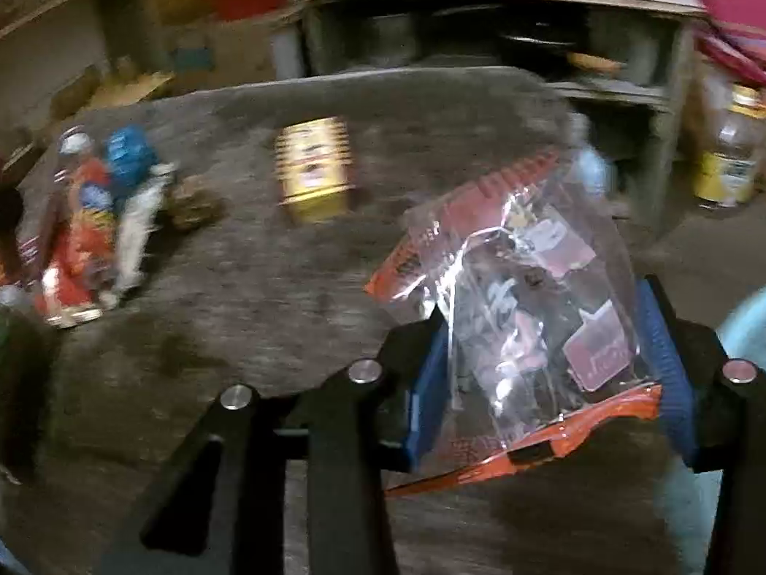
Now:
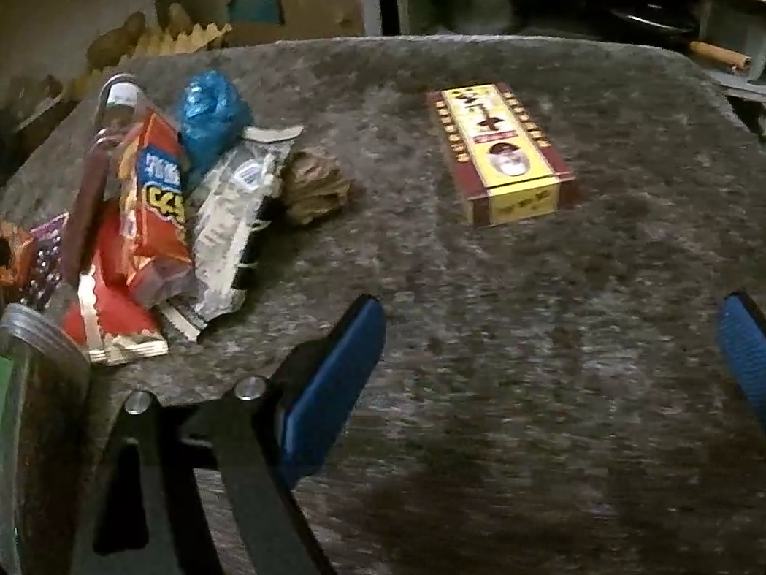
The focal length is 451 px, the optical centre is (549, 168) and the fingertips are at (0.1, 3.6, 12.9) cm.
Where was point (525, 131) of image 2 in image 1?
[338, 153]
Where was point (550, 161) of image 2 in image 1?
[346, 175]
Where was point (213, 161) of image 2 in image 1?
[131, 190]
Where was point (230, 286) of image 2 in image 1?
[133, 269]
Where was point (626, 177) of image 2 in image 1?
[410, 184]
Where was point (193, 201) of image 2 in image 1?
[118, 218]
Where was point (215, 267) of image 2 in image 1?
[125, 259]
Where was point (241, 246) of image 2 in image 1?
[140, 243]
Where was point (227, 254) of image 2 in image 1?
[132, 249]
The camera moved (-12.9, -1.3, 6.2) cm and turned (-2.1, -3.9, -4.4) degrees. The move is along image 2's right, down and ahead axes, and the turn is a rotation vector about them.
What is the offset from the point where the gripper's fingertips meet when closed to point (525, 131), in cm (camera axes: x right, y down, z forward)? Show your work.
Match in image 1: (338, 153)
Lens distortion: too large to triangulate
Depth by eye ≈ 27.3 cm
Right of the camera = (x − centre x) × depth / focal length = (525 − 549) × 27.3 / 451 = -1.5 cm
Down from the camera = (y − centre y) × depth / focal length = (131 − 168) × 27.3 / 451 = -2.2 cm
From the fingertips = (right, down, depth) − fingertips = (-1.5, -2.2, 27.3) − (0.1, 3.6, 12.9) = (-1.6, -5.8, 14.4) cm
Between the fingers? no
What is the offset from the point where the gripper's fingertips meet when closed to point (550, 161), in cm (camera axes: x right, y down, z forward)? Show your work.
Match in image 1: (346, 175)
Lens distortion: too large to triangulate
Depth by eye ≈ 24.9 cm
Right of the camera = (x − centre x) × depth / focal length = (550 − 549) × 24.9 / 451 = 0.1 cm
Down from the camera = (y − centre y) × depth / focal length = (161 − 168) × 24.9 / 451 = -0.4 cm
From the fingertips = (right, down, depth) − fingertips = (0.1, -0.4, 24.9) − (0.1, 3.6, 12.9) = (0.0, -4.0, 12.0) cm
Between the fingers? no
